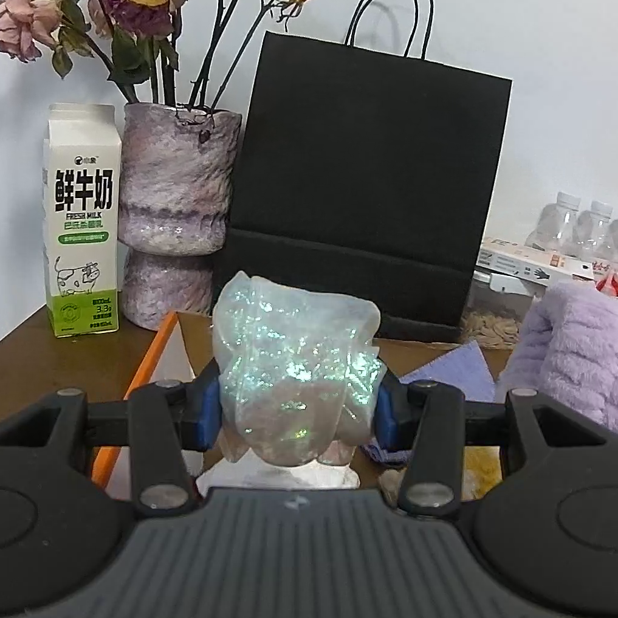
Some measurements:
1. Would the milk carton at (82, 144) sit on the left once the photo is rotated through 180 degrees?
no
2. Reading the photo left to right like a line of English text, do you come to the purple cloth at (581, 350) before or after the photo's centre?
after
